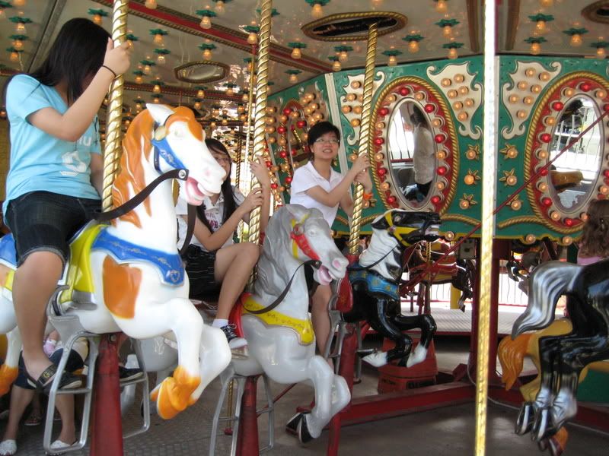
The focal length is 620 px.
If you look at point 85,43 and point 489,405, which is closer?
point 85,43

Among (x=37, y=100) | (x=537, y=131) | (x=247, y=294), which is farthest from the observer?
(x=537, y=131)

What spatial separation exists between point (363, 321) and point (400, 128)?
1.75 m

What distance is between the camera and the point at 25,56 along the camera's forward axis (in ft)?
17.6

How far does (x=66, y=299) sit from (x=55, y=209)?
0.28m

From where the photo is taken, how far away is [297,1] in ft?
12.7

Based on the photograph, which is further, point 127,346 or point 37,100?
point 127,346

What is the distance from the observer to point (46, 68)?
1936 millimetres

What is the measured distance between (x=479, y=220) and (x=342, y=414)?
6.05 feet

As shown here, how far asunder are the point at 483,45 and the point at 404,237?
1.79 metres

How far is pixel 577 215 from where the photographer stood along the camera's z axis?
15.5 feet

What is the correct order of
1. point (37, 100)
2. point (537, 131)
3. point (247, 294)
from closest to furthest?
point (37, 100) → point (247, 294) → point (537, 131)

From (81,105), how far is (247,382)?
1.37 metres

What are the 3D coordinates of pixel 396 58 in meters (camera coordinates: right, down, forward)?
(0.71, -1.31, 4.78)

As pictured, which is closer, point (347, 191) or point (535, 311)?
point (535, 311)

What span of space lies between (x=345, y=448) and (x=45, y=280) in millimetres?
2381

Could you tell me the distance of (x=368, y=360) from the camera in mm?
3498

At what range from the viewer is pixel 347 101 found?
5043 mm

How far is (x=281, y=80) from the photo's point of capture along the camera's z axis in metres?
5.39

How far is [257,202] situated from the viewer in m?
2.67

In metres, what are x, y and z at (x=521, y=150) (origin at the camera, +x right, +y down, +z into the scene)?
(1.62, -0.58, 4.62)

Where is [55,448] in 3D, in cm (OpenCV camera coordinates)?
(-75, 67, 188)

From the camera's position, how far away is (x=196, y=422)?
13.1ft
